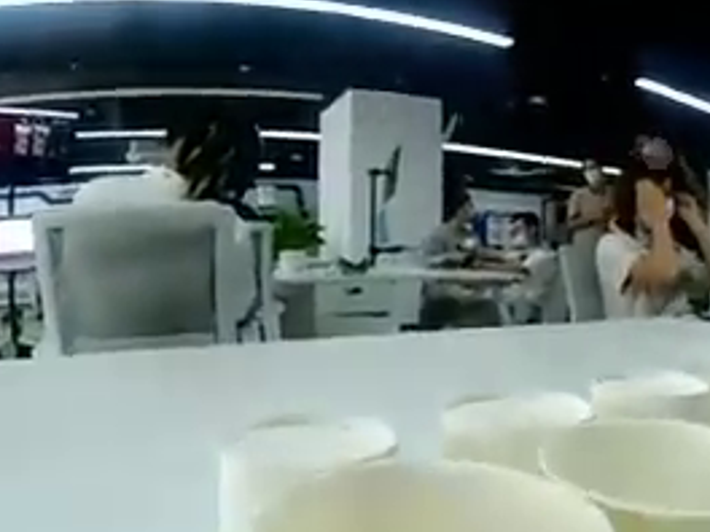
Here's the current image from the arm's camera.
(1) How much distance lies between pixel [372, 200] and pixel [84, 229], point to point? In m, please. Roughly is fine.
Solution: About 3.30 m apart.
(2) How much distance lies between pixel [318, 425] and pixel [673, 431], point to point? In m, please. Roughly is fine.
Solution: About 0.11 m apart.
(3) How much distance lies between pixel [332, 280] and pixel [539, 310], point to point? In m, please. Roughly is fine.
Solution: About 1.25 m apart.
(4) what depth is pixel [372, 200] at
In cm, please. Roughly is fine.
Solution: Pixel [372, 200] sits about 429 cm away.
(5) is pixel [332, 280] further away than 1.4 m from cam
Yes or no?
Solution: Yes.
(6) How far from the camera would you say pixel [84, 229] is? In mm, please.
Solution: Roughly 1085 mm.
